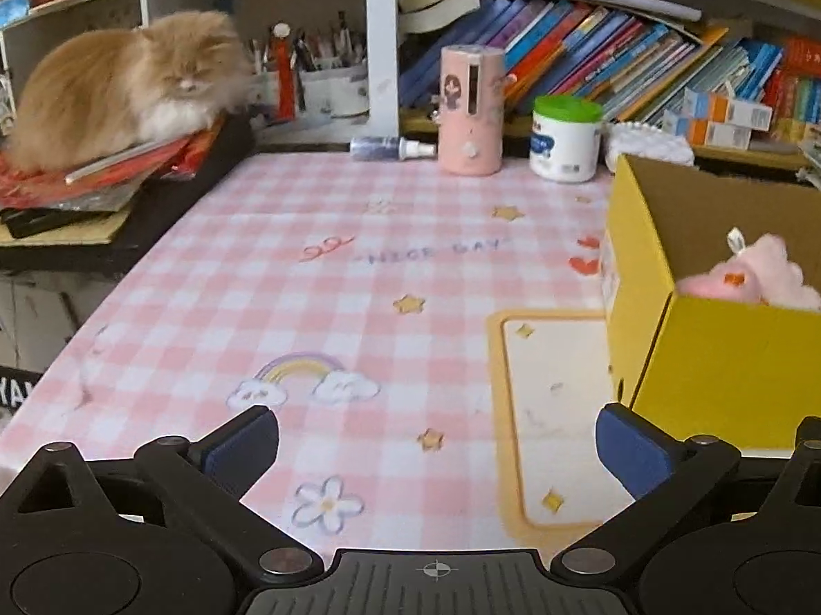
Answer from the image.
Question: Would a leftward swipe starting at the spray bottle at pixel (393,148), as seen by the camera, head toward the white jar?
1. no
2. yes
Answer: 1

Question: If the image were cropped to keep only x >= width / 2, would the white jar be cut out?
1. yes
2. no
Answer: 2

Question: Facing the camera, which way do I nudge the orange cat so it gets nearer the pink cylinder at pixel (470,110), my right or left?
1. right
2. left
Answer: 2

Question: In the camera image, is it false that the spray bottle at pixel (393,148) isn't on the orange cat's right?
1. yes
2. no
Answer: 1

